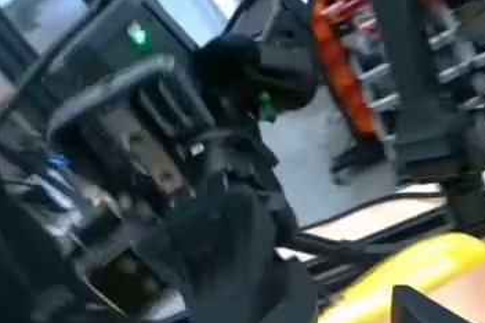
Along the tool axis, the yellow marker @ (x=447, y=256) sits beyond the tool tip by 0.045 metres.
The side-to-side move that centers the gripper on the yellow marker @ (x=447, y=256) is 0.037 metres to the right.
